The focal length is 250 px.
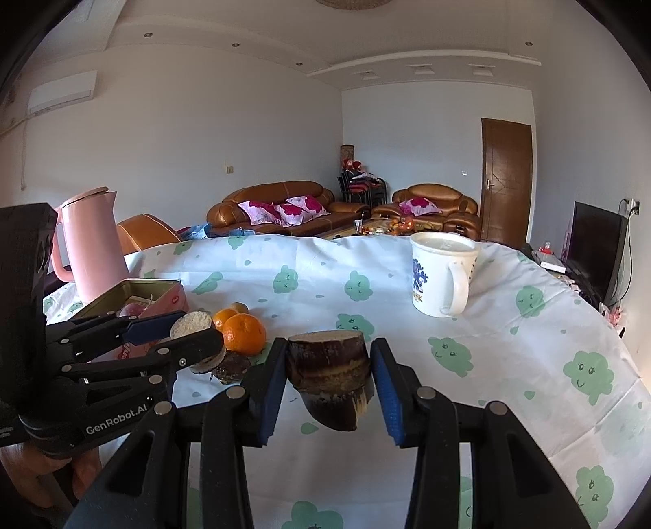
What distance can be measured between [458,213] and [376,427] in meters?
3.60

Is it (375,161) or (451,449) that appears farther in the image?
(375,161)

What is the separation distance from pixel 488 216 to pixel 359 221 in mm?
2816

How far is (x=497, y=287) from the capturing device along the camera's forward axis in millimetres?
318

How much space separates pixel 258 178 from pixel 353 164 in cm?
183.8

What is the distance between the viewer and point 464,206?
3152 millimetres

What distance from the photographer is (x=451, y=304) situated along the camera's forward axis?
10.26 inches

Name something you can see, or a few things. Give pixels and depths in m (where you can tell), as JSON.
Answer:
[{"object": "tin box", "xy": [134, 291], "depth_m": 0.350}, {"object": "pink kettle", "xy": [91, 248]}]

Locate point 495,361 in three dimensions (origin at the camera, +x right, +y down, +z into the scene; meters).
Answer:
(0.179, 0.087, 0.213)

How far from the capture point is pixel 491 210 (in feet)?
10.93

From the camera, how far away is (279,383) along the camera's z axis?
0.09 metres

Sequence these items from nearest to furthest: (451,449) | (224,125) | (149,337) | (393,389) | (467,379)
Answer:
(451,449) → (393,389) → (149,337) → (467,379) → (224,125)

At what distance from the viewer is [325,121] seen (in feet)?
12.44

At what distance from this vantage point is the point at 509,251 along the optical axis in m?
0.37

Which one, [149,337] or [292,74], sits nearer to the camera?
[149,337]

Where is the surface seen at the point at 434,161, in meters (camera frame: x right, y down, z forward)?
(1.770, -1.987, 3.565)

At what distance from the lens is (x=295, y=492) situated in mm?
118

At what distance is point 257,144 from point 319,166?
1.30m
